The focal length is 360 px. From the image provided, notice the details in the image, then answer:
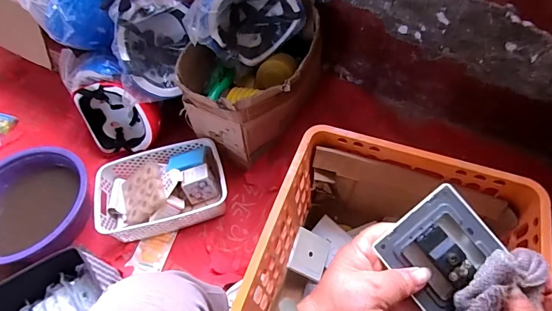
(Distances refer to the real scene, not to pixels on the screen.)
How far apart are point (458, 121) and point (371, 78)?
0.853 feet

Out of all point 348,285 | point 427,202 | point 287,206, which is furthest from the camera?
point 287,206

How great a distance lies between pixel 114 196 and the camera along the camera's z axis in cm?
88.4

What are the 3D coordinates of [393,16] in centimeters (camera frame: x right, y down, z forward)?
(27.0, -31.7, 80.1)

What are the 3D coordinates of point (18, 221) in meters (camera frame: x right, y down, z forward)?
(-0.674, 0.171, 0.950)

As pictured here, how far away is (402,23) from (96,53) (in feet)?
2.464

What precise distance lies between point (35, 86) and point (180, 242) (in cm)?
74.9

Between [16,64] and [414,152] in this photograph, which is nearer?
[414,152]

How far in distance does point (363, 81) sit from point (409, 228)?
0.781 meters

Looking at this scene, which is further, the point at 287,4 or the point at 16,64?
the point at 16,64

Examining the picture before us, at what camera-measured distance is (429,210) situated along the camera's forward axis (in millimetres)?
307

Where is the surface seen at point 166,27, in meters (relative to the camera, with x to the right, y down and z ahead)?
(-0.277, -0.324, 0.890)

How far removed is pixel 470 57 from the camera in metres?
0.787

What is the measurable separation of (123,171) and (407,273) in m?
0.794

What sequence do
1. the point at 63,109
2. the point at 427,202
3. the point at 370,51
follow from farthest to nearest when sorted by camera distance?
the point at 63,109, the point at 370,51, the point at 427,202

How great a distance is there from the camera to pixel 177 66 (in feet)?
2.590

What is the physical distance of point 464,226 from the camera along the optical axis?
305 millimetres

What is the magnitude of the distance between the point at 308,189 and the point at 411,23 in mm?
440

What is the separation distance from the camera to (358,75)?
3.360ft

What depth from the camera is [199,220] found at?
33.63 inches

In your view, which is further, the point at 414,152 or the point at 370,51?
the point at 370,51

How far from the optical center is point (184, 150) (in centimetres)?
91.1

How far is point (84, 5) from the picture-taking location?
80.0 cm
